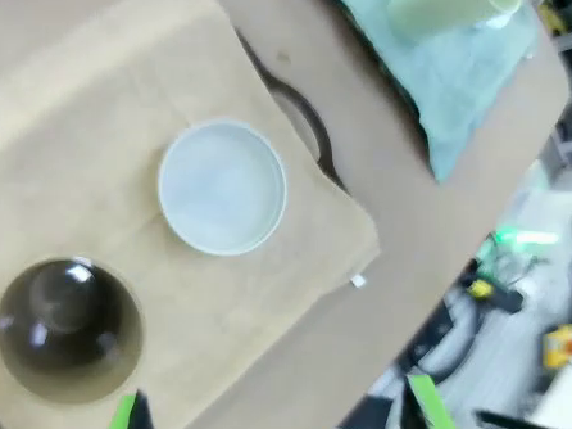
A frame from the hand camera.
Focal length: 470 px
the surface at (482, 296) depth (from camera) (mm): 793
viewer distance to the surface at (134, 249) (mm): 393
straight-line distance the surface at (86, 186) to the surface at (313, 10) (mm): 321
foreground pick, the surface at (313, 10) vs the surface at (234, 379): surface at (234, 379)
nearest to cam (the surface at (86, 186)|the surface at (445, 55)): surface at (86, 186)
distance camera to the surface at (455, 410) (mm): 799
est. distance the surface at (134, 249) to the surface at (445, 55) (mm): 484
